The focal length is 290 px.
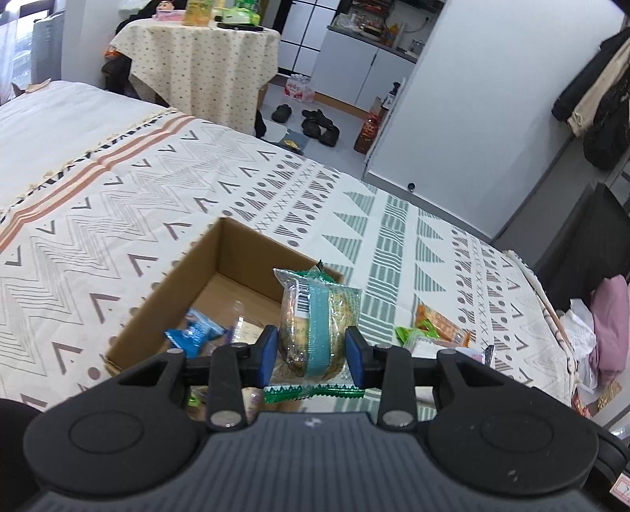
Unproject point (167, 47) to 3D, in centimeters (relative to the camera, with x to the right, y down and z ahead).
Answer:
(-43.4, -64.3, 62.3)

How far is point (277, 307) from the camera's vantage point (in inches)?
14.40

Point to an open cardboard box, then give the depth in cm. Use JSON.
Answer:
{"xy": [189, 272], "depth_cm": 28.6}

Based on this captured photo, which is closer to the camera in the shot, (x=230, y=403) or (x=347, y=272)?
(x=230, y=403)

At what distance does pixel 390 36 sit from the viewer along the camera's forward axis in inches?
87.36

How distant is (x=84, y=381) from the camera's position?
228 mm

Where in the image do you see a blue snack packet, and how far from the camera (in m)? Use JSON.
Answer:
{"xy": [193, 333], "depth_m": 0.282}

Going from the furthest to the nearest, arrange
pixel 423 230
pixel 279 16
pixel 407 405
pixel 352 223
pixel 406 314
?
1. pixel 279 16
2. pixel 423 230
3. pixel 352 223
4. pixel 406 314
5. pixel 407 405

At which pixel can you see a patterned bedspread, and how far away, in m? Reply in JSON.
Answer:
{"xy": [374, 221], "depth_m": 0.596}

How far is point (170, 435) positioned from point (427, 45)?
1.661 meters

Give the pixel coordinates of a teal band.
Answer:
[315, 319]

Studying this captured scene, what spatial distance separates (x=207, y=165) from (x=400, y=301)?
46.3 cm

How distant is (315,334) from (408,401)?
0.078 meters

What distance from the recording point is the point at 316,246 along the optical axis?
48.8 cm

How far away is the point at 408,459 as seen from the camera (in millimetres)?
46

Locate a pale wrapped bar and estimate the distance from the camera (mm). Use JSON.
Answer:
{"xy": [246, 329], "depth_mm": 293}

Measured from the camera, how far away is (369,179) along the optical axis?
64.63 inches

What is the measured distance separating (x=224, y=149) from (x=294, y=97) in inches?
81.14

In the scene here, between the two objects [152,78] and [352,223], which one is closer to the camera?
[352,223]

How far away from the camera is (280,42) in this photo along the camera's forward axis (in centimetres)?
260.4

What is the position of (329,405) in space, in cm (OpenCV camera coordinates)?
(2.0, 16.2, 30.3)

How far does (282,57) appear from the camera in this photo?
272.5cm
